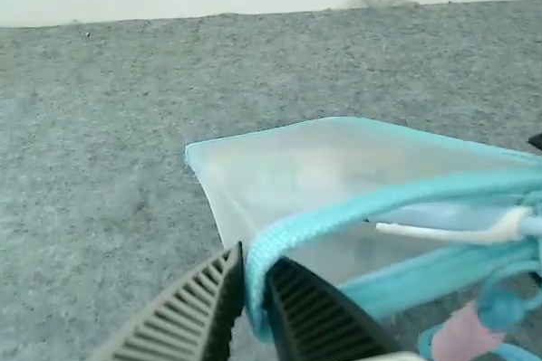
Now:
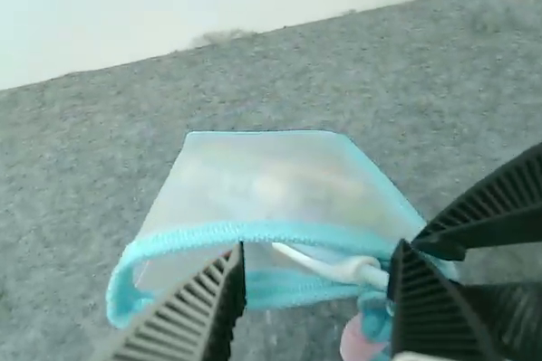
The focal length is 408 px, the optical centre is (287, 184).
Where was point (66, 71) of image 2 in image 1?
[223, 10]
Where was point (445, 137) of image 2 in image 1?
out of view
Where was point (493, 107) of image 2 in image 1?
out of view
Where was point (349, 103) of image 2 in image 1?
[511, 97]
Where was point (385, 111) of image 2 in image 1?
out of view
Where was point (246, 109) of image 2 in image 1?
[395, 81]
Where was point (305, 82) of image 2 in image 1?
[464, 66]
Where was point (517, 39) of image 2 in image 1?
out of view
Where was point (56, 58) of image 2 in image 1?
out of view
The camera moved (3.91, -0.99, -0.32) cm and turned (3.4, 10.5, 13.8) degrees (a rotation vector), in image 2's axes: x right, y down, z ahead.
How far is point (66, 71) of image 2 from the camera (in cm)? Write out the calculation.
Match in image 1: (223, 10)
Lens distortion: small
With the camera's turn undone = (223, 10) rotated by (-3.4, -10.5, -13.8) degrees = (107, 59)
Disparity in x = 107 - 66 = 41 px
Pixels from centre = 107 - 287 = -180 px
Depth = (focal length · move right - pixels from centre · move ahead) / disparity = (408 · 3.91 - (-180) · (-0.32)) / 41 = (1595.28 - 57.6) / 41 = 1537.68 / 41 = 37.5 cm
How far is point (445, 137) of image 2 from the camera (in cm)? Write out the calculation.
Match in image 1: out of view, so can't triangulate
Depth ≈ 30.9 cm
